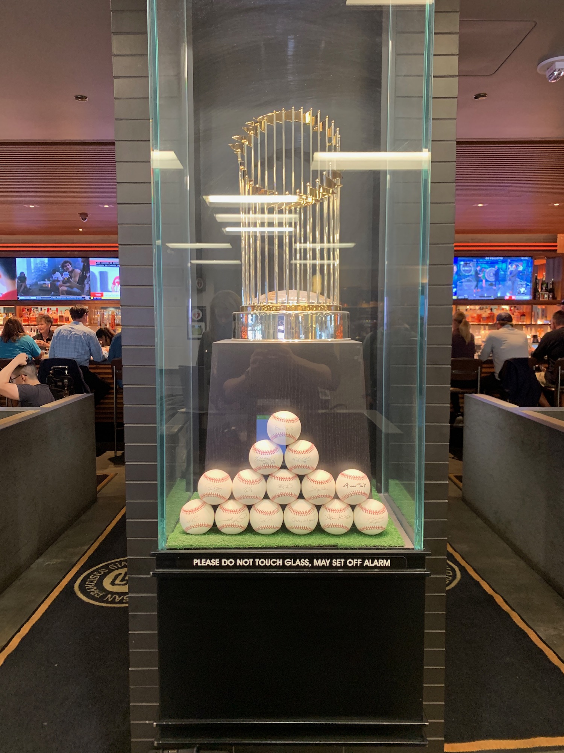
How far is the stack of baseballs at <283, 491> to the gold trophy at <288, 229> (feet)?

It comes to 2.3 feet.

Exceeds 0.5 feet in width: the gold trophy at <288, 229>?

yes

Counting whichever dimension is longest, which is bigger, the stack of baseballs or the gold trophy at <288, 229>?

The gold trophy, I'd say.

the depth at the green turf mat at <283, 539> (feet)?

About 4.8 feet from the camera.

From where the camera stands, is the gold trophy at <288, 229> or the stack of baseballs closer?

Going with the stack of baseballs.

